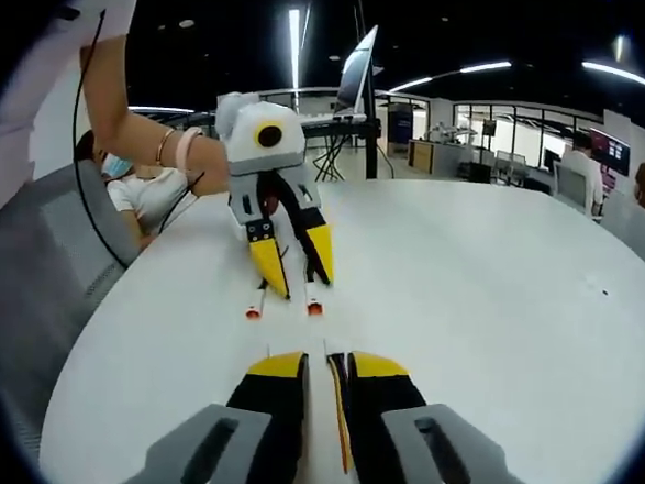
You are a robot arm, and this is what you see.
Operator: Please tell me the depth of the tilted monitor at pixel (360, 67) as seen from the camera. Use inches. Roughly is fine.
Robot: 18 in
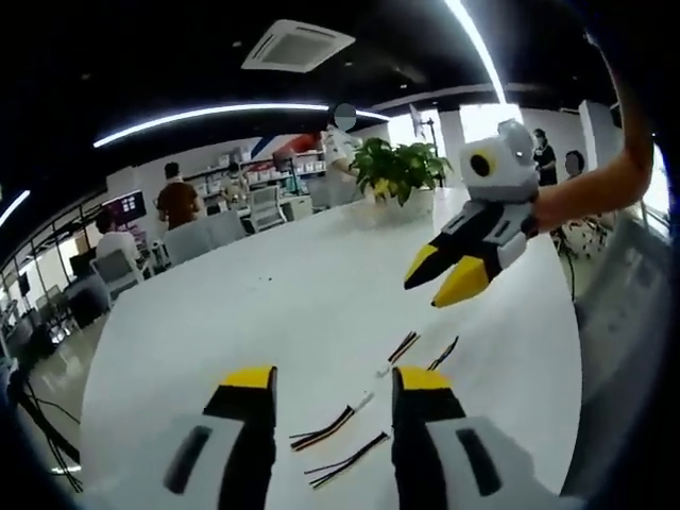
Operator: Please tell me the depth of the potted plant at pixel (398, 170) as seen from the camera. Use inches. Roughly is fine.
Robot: 28 in
